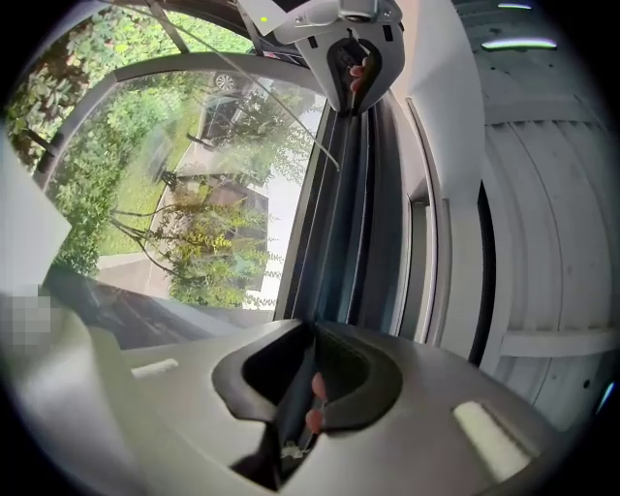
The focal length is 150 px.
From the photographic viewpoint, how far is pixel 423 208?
2.106 feet

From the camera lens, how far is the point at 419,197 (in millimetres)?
614

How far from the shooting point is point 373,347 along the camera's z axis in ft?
0.199

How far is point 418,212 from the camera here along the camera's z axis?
656 mm
